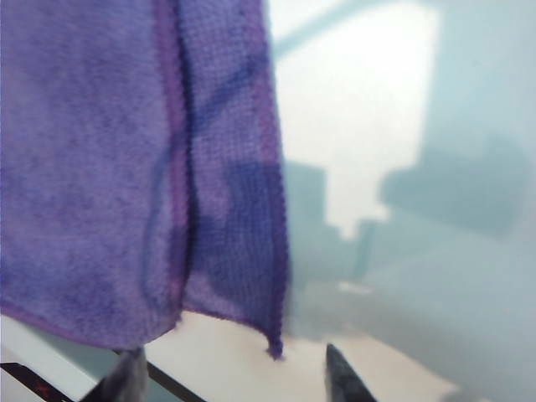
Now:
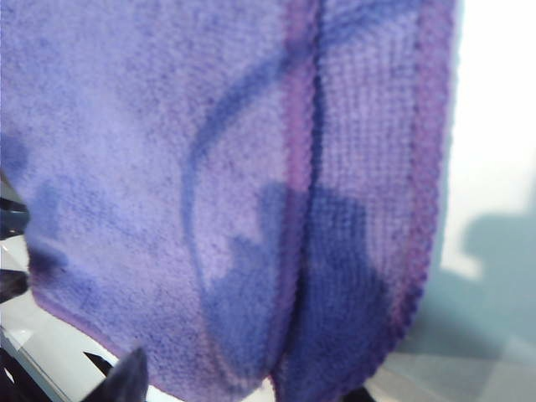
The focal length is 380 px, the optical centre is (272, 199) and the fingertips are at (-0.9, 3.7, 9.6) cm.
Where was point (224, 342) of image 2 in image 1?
[133, 281]
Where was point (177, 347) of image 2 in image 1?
[93, 299]
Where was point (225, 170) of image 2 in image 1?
[120, 124]
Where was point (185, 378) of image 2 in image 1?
[102, 323]
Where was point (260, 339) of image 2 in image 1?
[164, 268]
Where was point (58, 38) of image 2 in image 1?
out of view
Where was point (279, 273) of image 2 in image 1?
[172, 206]
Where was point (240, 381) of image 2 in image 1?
[151, 311]
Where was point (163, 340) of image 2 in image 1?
[78, 297]
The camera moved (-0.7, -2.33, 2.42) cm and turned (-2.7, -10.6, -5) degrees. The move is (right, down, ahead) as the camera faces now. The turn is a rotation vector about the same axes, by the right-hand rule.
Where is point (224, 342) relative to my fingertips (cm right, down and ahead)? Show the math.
In image 1: (133, 281)
Lens distortion: small
Without the rotation = (133, 281) rotated by (2.7, 10.6, 5) degrees = (204, 250)
Disparity in y = 250 - 342 = -92 px
Pixels from centre = 250 - 199 = 51 px
Depth = (focal length * move down - pixels from centre * move ahead) / disparity = (380 * (-2.33) - 51 * 2.42) / (-92) = (-885.4 - 123.42) / (-92) = -1008.82 / (-92) = 11.0 cm
Right of the camera = (x - centre x) * depth / focal length = (224 - 272) * 11.0 / 380 = -1.4 cm
Down from the camera = (y - centre y) * depth / focal length = (342 - 199) * 11.0 / 380 = 4.1 cm
From the fingertips = (right, down, depth) - fingertips = (-1.4, 4.1, 11.0) - (-0.9, 3.7, 9.6) = (-0.5, 0.4, 1.4) cm
If I closed now, would that point be between the fingertips? maybe
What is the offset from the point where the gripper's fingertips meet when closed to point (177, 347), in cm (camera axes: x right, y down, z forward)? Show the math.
In image 1: (93, 299)
Lens distortion: small
Without the rotation = (93, 299) rotated by (2.7, 10.6, 5) degrees = (168, 262)
Disparity in y = 262 - 347 = -85 px
Pixels from centre = 262 - 199 = 63 px
Depth = (focal length * move down - pixels from centre * move ahead) / disparity = (380 * (-2.33) - 63 * 2.42) / (-85) = (-885.4 - 152.46) / (-85) = -1037.86 / (-85) = 12.2 cm
Right of the camera = (x - centre x) * depth / focal length = (177 - 272) * 12.2 / 380 = -3.0 cm
Down from the camera = (y - centre y) * depth / focal length = (347 - 199) * 12.2 / 380 = 4.8 cm
From the fingertips = (right, down, depth) - fingertips = (-3.0, 4.8, 12.2) - (-0.9, 3.7, 9.6) = (-2.1, 1.1, 2.6) cm
If I closed now, would that point be between the fingertips? no
